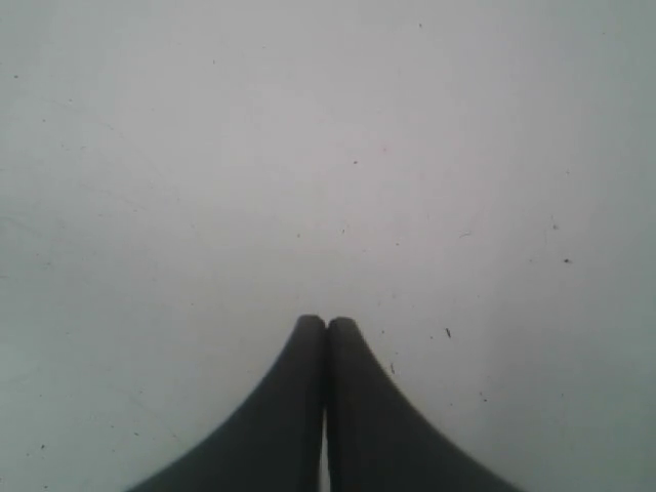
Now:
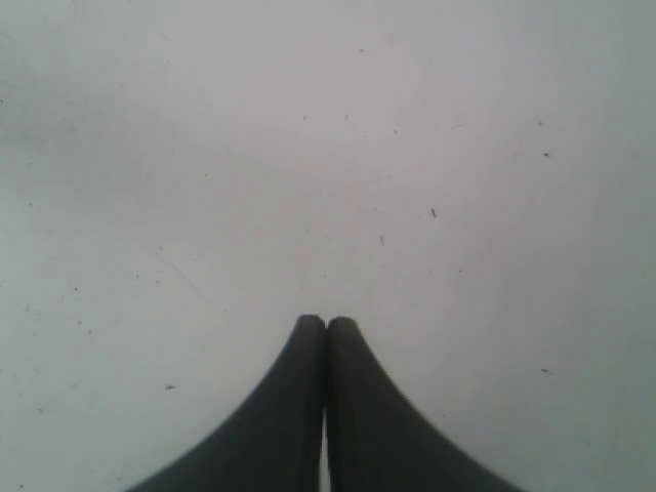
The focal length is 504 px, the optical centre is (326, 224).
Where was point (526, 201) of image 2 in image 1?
[550, 311]
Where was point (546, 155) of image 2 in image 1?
[565, 261]
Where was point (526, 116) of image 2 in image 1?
[538, 216]
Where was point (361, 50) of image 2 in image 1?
[353, 155]
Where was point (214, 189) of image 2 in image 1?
[196, 315]
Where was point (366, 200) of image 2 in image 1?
[368, 319]
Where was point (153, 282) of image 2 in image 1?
[124, 431]
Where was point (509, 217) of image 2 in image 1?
[533, 331]
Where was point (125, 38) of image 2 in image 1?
[99, 156]
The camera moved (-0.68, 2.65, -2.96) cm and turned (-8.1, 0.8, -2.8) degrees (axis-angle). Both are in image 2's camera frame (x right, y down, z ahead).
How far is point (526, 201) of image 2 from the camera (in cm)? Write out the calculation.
In image 1: (550, 311)
Lens distortion: small
Corrected for the turn = (550, 311) rotated by (8.1, -0.8, 2.8) degrees = (536, 249)
Disparity in y = 249 - 201 = 48 px
Pixels from centre = 249 - 224 = 25 px
Depth = (focal length * move down - pixels from centre * move ahead) / disparity = (504 * 2.65 - 25 * (-2.96)) / 48 = (1335.6 - (-74)) / 48 = 1409.6 / 48 = 29.4 cm
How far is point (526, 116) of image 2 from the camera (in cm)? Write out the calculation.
In image 1: (538, 216)
Lens distortion: small
Corrected for the turn = (538, 216) rotated by (8.1, -0.8, 2.8) degrees = (534, 155)
Disparity in y = 155 - 116 = 39 px
Pixels from centre = 155 - 224 = -69 px
Depth = (focal length * move down - pixels from centre * move ahead) / disparity = (504 * 2.65 - (-69) * (-2.96)) / 39 = (1335.6 - 204.24) / 39 = 1131.36 / 39 = 29.0 cm
